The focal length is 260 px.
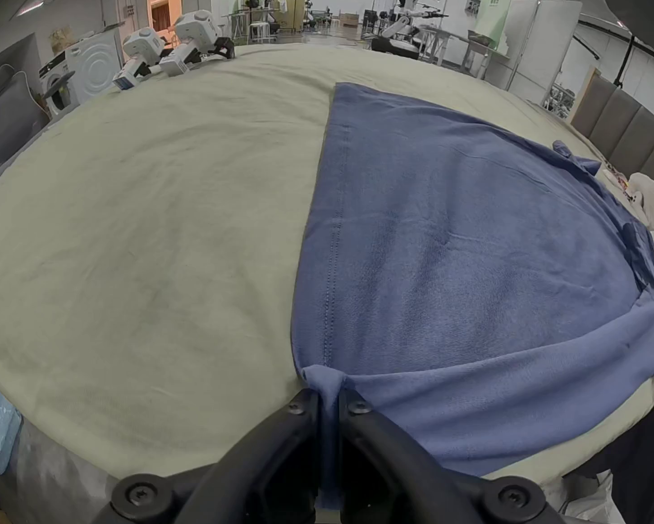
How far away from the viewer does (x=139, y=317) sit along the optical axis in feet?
0.379

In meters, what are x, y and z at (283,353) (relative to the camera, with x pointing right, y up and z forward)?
(-0.021, -0.044, 0.116)

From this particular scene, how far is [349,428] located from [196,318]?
9.3cm

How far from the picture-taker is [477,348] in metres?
0.123

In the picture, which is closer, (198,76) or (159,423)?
(159,423)

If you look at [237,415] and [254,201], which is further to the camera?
[254,201]

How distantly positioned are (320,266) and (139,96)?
1.887ft

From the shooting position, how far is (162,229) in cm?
14.9

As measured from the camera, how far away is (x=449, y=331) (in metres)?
0.127

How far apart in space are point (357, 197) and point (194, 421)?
0.555 feet

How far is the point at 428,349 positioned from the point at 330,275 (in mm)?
66

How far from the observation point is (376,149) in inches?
8.62

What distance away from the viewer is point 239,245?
14.6 cm

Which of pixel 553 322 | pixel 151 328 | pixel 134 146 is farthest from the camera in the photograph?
pixel 134 146

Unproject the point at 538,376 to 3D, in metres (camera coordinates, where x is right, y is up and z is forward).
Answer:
(0.126, -0.065, 0.106)

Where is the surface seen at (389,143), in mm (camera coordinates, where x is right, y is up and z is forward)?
(59, 115, 227)

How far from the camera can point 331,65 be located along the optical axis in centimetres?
45.8

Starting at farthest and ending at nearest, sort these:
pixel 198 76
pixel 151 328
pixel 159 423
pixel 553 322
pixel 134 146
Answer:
1. pixel 198 76
2. pixel 134 146
3. pixel 553 322
4. pixel 151 328
5. pixel 159 423

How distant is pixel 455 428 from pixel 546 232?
204 mm

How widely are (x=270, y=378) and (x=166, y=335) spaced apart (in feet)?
0.198

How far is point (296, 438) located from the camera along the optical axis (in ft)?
0.220

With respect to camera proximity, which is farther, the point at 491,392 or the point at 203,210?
the point at 203,210

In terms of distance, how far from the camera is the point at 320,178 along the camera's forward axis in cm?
18.7
